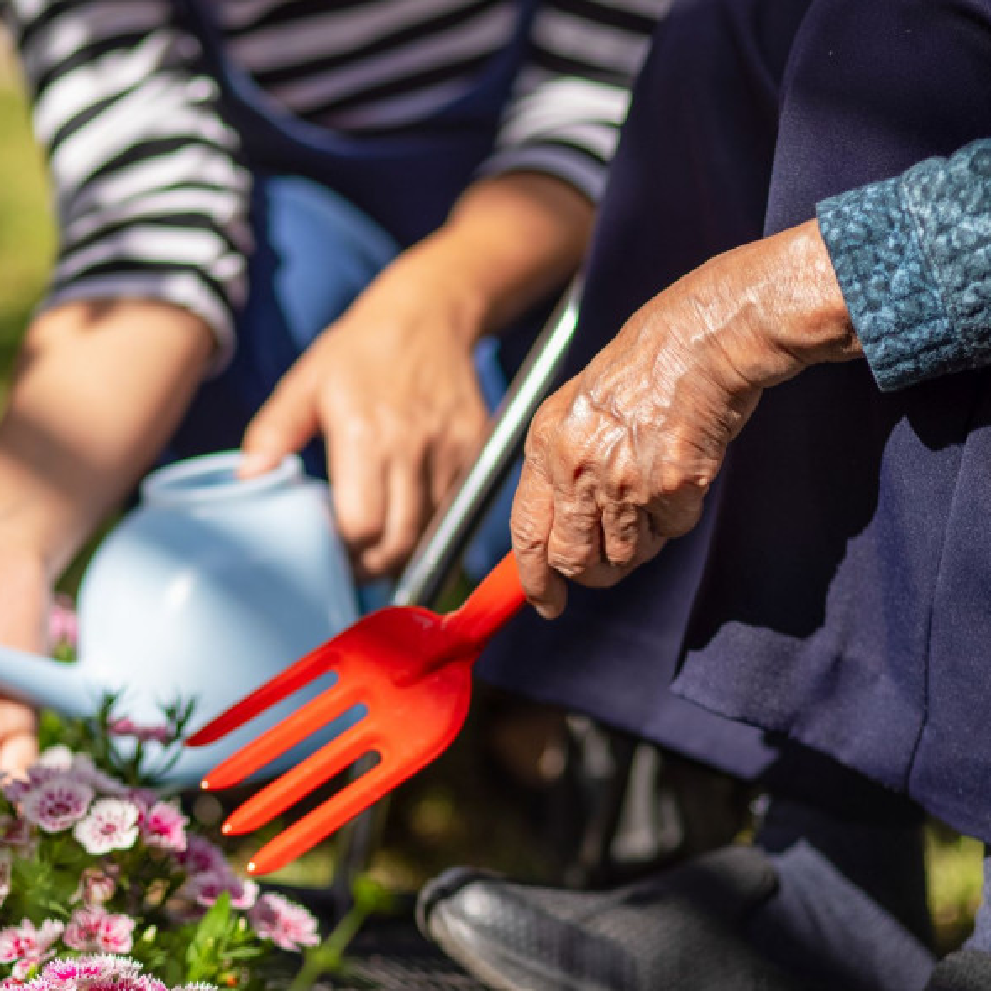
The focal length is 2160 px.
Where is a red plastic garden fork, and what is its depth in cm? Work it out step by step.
Pixel: (388, 696)
Edge pixels: (224, 828), (516, 582)
Size in pixels = sqrt((516 - 224)^2 + (828 - 582)^2) = 382 px
Physical size: about 16.3 cm
Depth = focal length * physical size / size in pixels = 2160 * 16.3 / 382 = 92.2 cm
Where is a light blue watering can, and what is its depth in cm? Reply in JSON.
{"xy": [160, 605], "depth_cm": 104.2}
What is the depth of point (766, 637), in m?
0.907
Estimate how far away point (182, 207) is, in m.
1.254
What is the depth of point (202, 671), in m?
1.038
